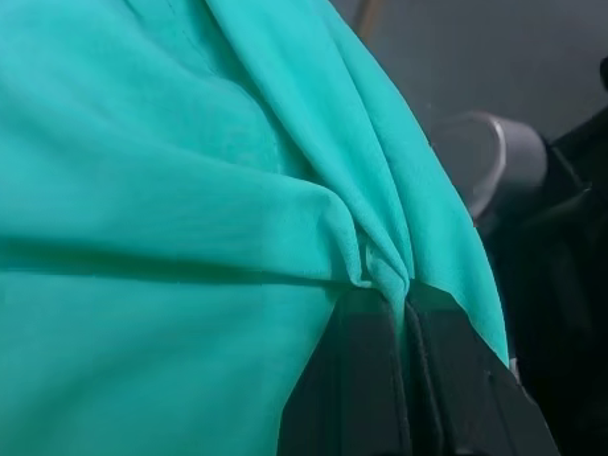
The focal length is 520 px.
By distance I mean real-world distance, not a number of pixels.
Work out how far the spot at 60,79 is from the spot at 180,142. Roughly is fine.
31 millimeters
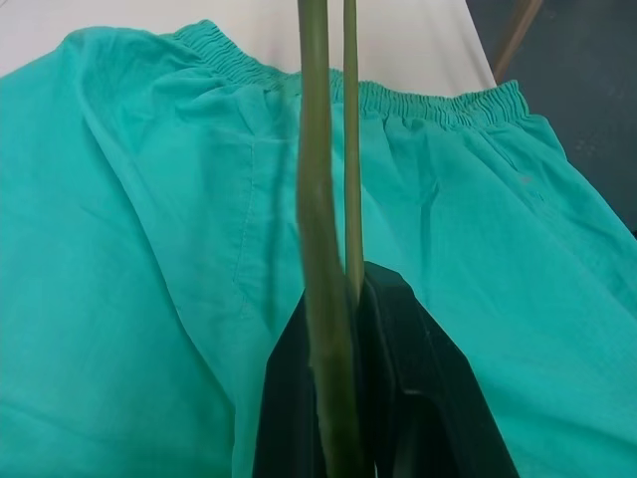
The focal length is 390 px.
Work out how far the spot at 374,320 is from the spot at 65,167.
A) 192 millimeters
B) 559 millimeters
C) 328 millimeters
A
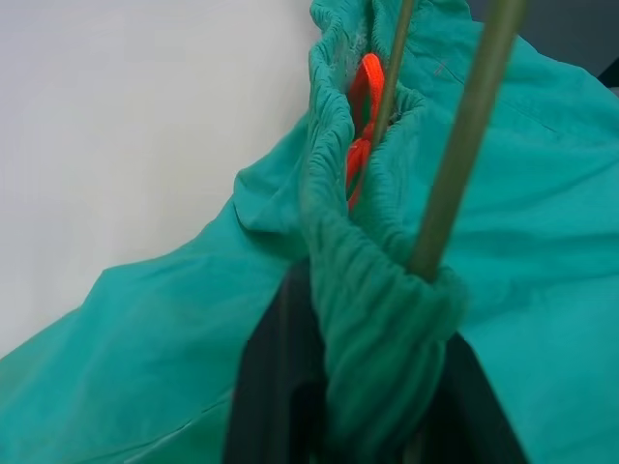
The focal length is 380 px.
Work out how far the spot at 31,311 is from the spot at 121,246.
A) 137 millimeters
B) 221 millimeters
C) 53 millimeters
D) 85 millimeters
C
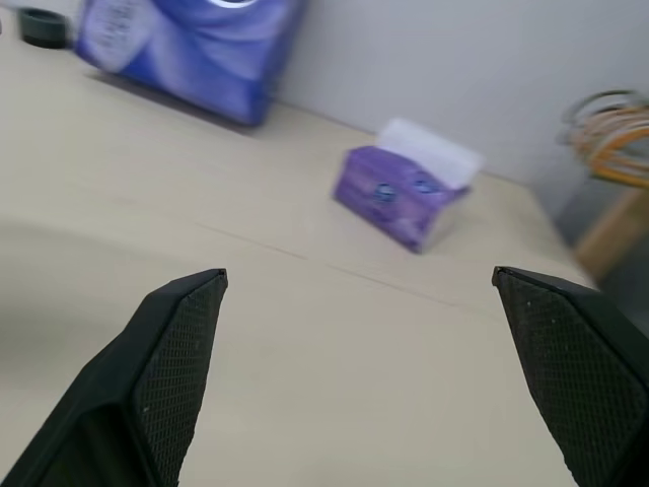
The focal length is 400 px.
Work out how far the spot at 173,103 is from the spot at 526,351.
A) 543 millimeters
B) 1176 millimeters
A
